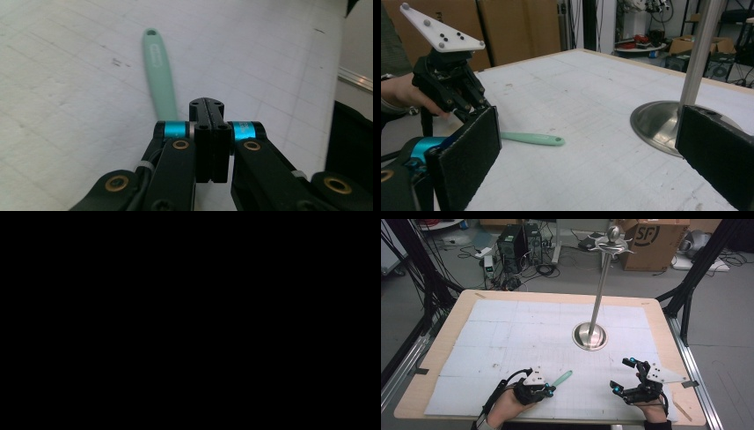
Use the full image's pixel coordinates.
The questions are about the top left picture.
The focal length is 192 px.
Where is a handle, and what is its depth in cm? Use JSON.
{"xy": [159, 74], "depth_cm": 14.3}
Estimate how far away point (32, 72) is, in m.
0.14
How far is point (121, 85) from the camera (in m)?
0.14
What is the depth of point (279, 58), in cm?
16.9
